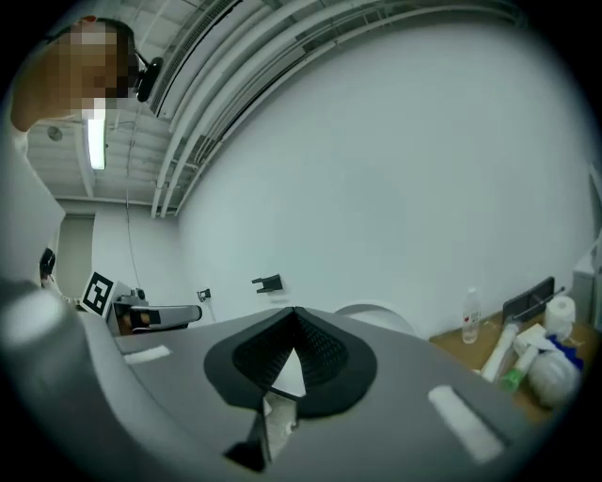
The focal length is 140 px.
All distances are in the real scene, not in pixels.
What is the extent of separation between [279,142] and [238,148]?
0.556 meters

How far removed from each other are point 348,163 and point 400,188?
0.271 m

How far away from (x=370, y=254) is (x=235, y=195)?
1.112 meters

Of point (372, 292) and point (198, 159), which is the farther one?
point (198, 159)

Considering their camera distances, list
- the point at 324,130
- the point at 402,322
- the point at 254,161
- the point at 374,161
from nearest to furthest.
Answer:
the point at 402,322, the point at 374,161, the point at 324,130, the point at 254,161

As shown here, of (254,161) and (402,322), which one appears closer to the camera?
(402,322)

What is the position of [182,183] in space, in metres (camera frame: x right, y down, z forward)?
(-1.988, -0.981, 1.908)

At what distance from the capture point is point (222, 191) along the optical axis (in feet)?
4.158

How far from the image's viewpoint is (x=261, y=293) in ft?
3.145

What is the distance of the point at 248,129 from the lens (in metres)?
1.077

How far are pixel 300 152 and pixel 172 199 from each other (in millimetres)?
2763

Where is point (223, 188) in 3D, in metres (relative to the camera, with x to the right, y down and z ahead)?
(-0.747, -0.513, 1.256)

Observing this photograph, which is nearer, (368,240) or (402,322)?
(402,322)

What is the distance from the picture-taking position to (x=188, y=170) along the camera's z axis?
1.745 metres

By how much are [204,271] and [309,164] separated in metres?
1.660

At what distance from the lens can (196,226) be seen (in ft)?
5.503

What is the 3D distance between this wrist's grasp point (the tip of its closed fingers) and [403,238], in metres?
0.587

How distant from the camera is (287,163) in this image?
0.829m

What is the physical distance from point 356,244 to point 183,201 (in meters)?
2.704

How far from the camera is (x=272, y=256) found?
895 millimetres

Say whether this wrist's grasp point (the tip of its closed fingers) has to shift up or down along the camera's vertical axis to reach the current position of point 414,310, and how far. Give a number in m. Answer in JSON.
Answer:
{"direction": "down", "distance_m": 0.235}

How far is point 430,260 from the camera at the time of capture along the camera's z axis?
441mm

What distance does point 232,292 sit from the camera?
1.179 meters

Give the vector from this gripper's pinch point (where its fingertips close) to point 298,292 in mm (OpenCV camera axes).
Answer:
(2, 241, 679)

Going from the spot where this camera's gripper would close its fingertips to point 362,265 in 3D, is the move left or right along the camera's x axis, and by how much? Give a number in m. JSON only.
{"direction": "right", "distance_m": 0.287}

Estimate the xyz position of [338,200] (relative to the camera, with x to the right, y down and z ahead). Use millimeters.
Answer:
(187, -198, 660)

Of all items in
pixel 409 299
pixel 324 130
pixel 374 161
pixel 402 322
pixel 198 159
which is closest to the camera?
pixel 402 322
